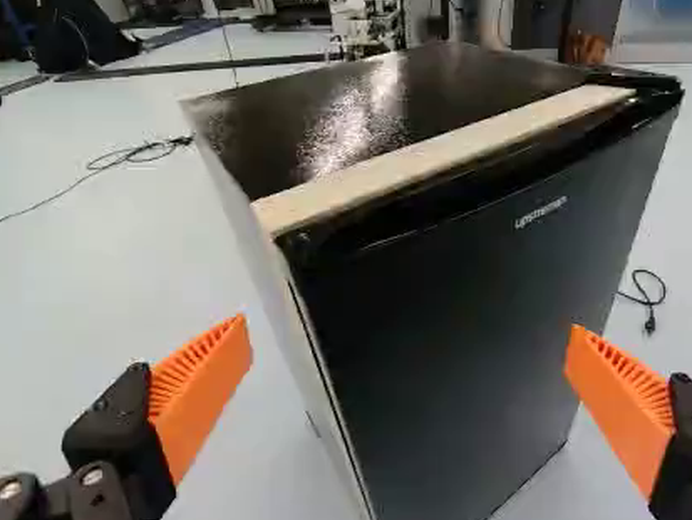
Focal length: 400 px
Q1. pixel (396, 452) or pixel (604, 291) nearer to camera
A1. It's pixel (396, 452).

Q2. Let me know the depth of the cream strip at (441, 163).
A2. Its depth is about 32.4 cm.

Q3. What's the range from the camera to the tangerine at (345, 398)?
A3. I can't spot any tangerine.

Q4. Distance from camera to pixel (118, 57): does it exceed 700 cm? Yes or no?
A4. No.

